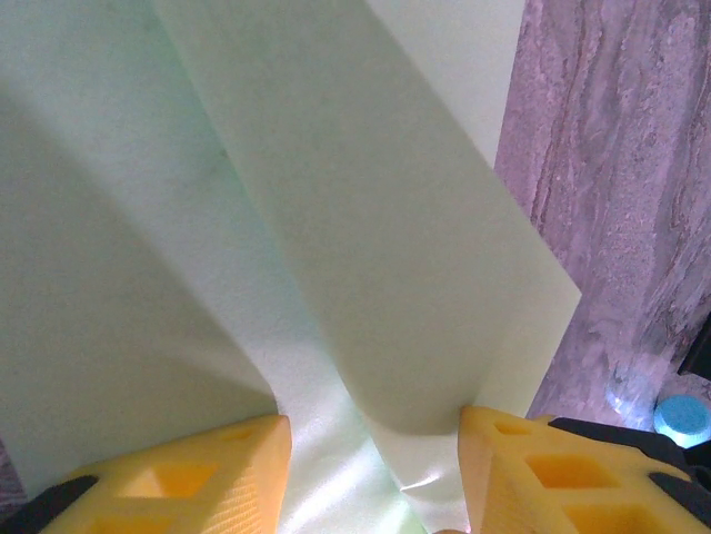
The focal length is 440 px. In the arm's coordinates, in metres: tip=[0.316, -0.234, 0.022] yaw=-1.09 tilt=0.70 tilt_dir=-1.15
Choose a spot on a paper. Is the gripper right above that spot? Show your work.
Paper: at (333, 224)
Where the gripper would land: (337, 403)
Error right in the image ≈ -0.001 m
Error up in the image ≈ 0.046 m
Image right, in the arm's axes = (cos(yaw), sin(yaw)) = (cos(-1.09), sin(-1.09)) = (0.462, -0.887)
Image up, in the arm's axes = (-sin(yaw), cos(yaw)) = (0.887, 0.462)
Move = error right × image right + error up × image up = -0.001 × (0.462, -0.887) + 0.046 × (0.887, 0.462) = (0.040, 0.022) m
New position = tip + move = (0.316, -0.234) + (0.040, 0.022) = (0.356, -0.212) m
Distance to move = √(0.040² + 0.022²) = 0.046 m
Lined up (within 0.02 m)? 0.046 ≥ 0.02, so no
